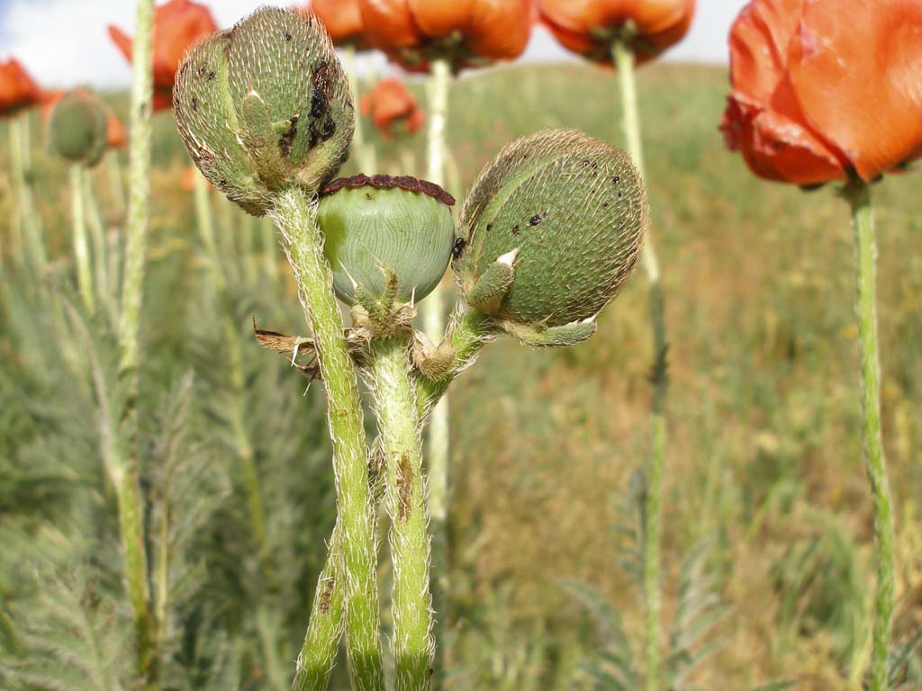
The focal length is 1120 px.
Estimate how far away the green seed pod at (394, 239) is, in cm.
20.2
